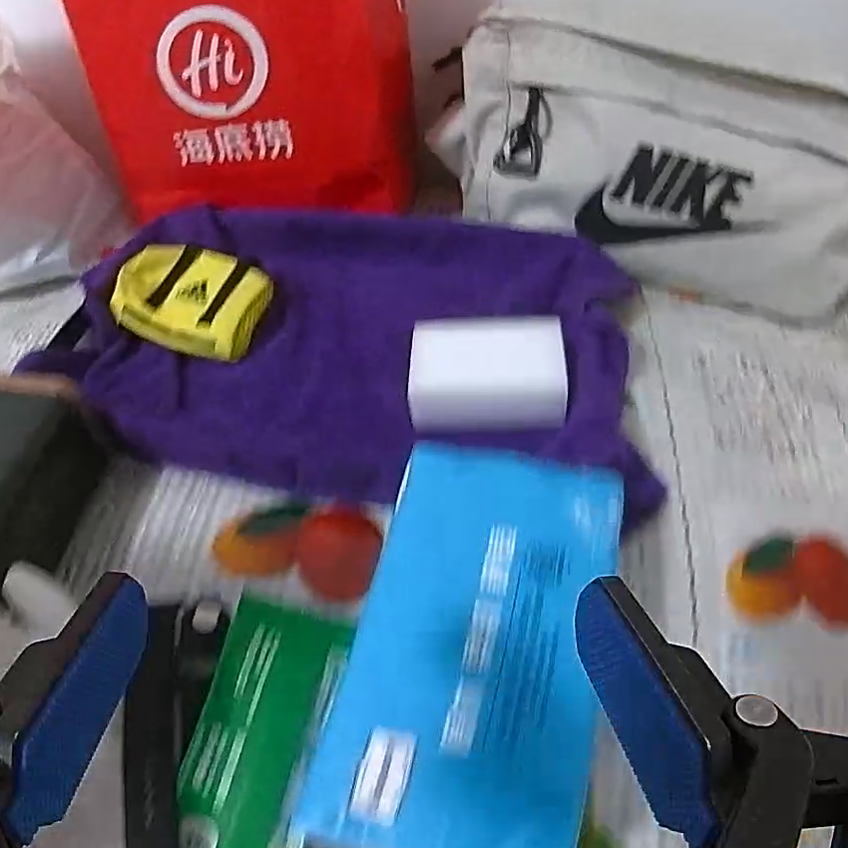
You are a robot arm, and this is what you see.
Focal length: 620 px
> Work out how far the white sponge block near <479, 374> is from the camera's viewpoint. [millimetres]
About 303 millimetres.
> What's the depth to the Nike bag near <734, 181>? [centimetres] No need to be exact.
Depth: 32 centimetres.
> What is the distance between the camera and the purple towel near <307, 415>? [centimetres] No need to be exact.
It's about 33 centimetres away.
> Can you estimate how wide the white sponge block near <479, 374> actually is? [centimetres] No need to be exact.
Looks like 8 centimetres.
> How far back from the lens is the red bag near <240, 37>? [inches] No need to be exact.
It's roughly 14 inches from the lens.
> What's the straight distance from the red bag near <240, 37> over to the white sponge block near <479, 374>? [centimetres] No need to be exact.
I get 27 centimetres.
